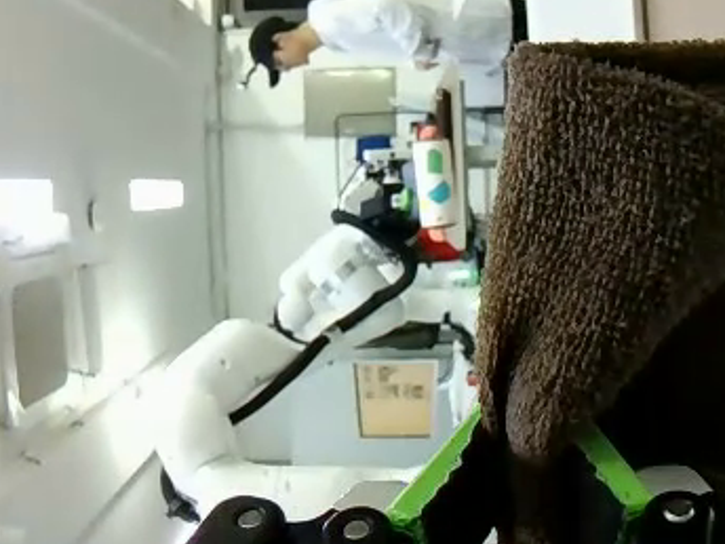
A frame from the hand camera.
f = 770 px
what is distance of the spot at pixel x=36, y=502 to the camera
Depth: 2.802 meters.
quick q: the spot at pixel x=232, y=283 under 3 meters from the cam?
No
